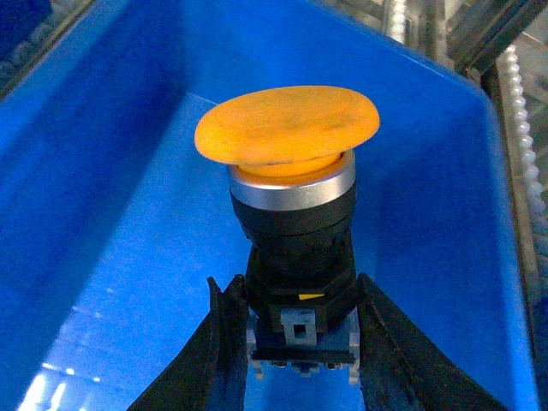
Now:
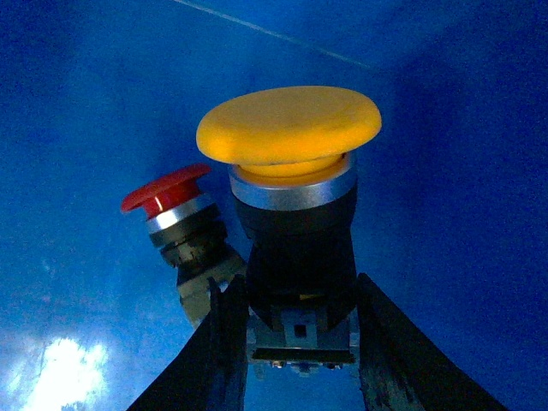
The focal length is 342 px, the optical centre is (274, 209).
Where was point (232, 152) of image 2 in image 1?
moved
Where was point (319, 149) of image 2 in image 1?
moved
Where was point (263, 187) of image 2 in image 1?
moved
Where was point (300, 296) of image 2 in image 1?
moved
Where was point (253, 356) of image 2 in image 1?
on the gripper
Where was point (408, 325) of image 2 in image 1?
on the gripper
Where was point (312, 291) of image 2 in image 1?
moved
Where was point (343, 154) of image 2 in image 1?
on the gripper
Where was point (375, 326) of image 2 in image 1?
on the gripper
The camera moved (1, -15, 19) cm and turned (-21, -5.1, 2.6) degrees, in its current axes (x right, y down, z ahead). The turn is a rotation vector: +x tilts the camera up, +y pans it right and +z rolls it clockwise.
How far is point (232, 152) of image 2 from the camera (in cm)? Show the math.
Same point in image 1: it moved, so can't triangulate
Depth by eye ≈ 7.0 cm
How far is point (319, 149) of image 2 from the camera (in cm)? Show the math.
Same point in image 1: it moved, so can't triangulate
Depth by eye ≈ 6.6 cm
